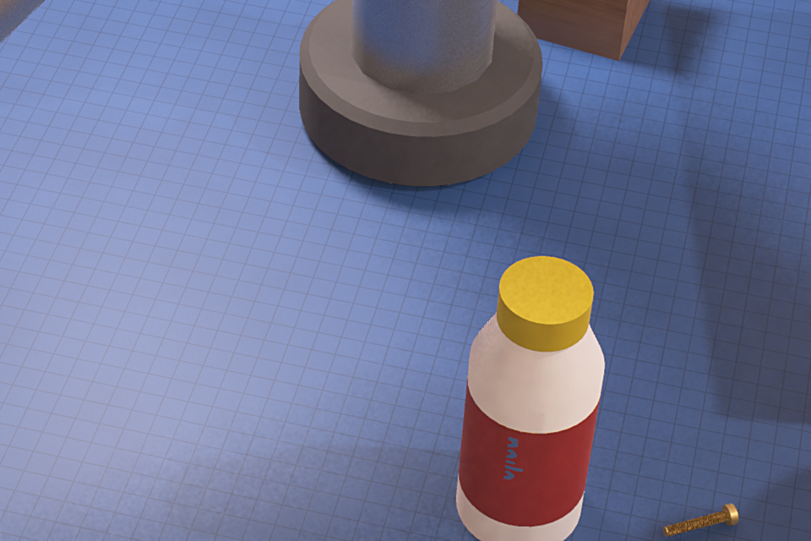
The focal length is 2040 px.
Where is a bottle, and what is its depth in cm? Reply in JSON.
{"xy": [530, 407], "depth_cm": 65.7}
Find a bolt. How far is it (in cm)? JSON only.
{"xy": [704, 521], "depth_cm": 71.8}
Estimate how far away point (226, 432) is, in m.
0.74
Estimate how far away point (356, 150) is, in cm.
83.0
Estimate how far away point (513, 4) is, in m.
0.93
